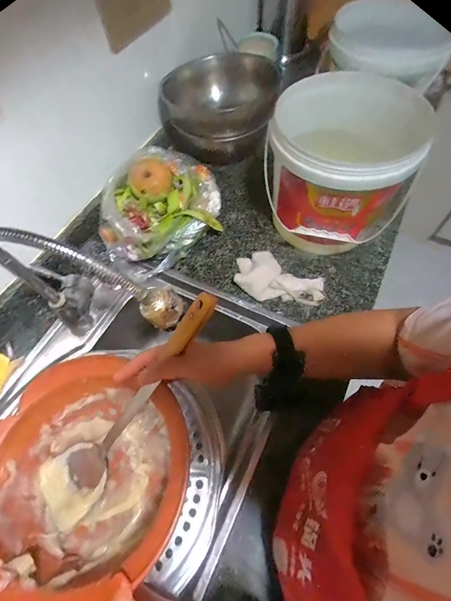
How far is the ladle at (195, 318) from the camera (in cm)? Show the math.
Opposite edges: (203, 293), (74, 483)
True size ≈ 28.1 cm
Apparent size = √((203 − 74)² + (483 − 293)²) = 230 px
Focal length ≈ 320 px
Distance from the camera = focal length × true size / apparent size = 320 × 28.1 / 230 = 39.1 cm
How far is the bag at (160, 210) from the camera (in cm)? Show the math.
Opposite edges: (155, 145), (155, 274)
True size ≈ 25.0 cm
Apparent size = 274 − 145 = 129 px
Distance from the camera = focal length × true size / apparent size = 320 × 25.0 / 129 = 62.0 cm
